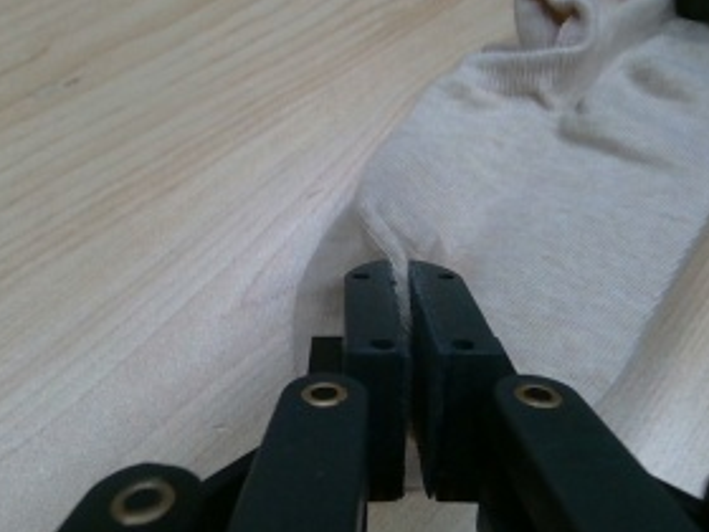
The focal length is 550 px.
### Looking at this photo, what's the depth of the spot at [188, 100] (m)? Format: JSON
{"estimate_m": 0.190}

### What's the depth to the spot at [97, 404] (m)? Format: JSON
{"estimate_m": 0.135}

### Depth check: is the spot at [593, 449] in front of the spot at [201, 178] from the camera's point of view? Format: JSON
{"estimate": true}

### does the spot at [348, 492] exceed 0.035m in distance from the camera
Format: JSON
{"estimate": true}

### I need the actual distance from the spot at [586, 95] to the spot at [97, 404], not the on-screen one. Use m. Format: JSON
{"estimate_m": 0.157}

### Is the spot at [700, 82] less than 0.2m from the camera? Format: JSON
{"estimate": true}

